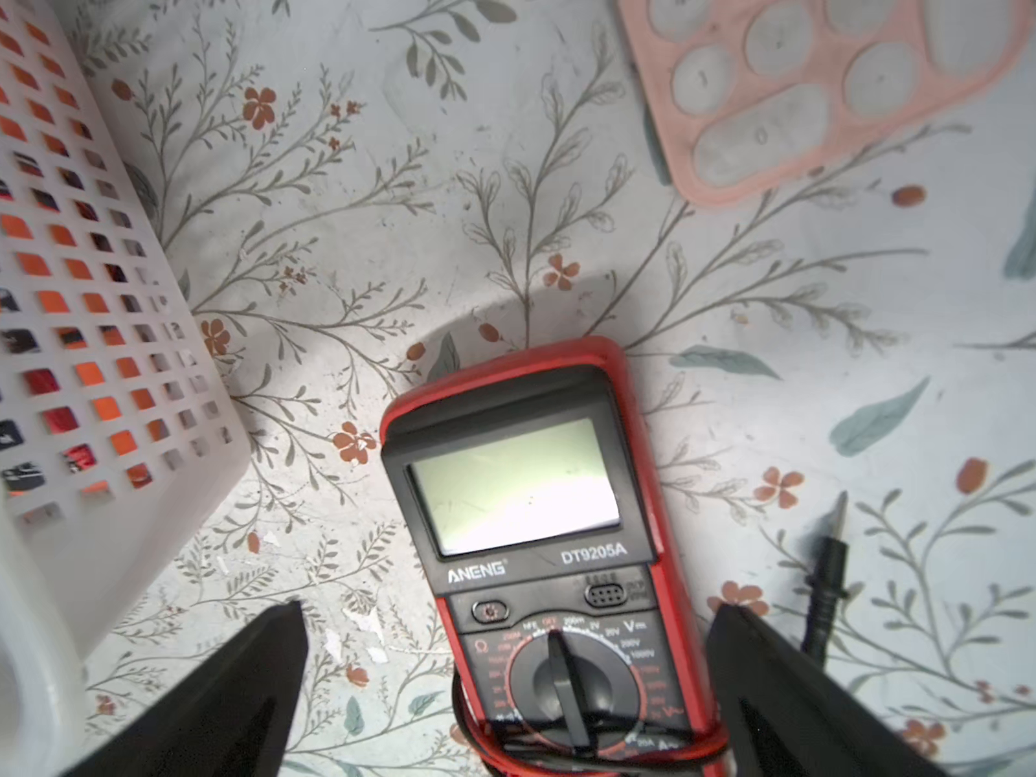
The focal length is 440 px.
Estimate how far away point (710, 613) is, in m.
0.172
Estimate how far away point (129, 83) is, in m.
0.177
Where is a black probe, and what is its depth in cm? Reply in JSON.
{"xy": [825, 581], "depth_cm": 14.8}
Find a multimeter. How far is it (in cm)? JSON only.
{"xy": [519, 465], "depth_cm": 14.1}
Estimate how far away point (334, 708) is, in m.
0.232
